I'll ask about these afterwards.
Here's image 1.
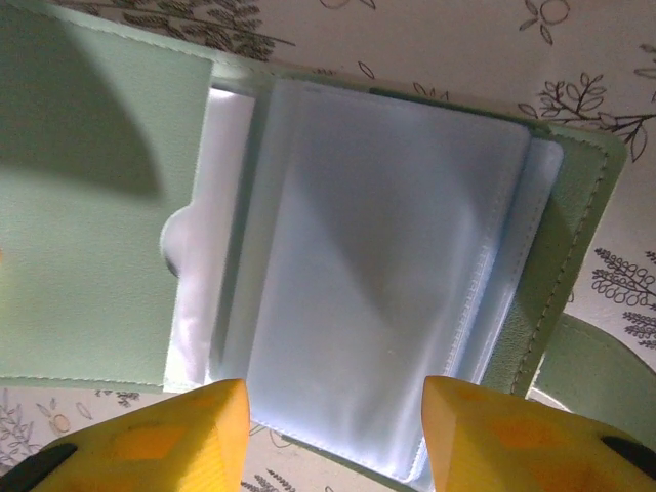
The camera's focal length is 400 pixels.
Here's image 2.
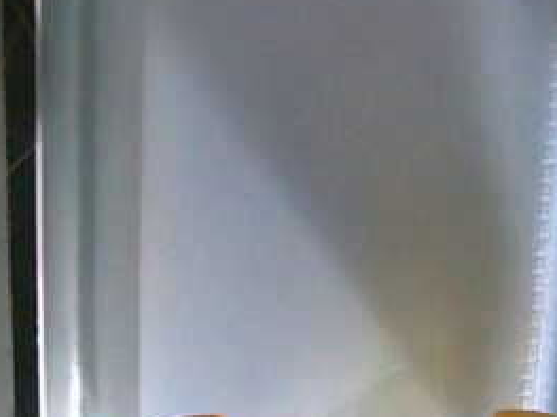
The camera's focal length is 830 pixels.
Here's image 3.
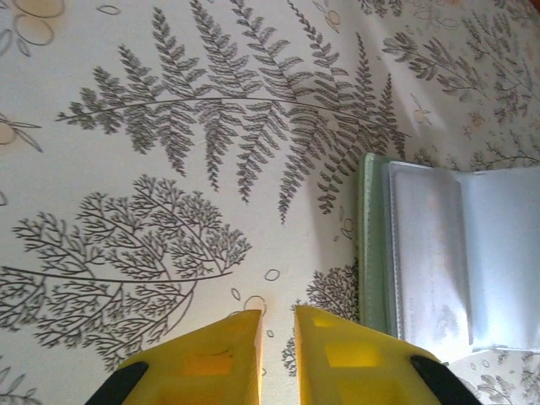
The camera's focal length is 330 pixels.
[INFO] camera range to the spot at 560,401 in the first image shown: 9.6 centimetres
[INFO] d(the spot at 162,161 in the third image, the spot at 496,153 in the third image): 23.0 centimetres
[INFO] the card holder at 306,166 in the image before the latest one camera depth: 10.0 centimetres
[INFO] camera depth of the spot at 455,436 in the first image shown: 7.0 centimetres
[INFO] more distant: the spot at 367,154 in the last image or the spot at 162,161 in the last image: The spot at 367,154 in the last image
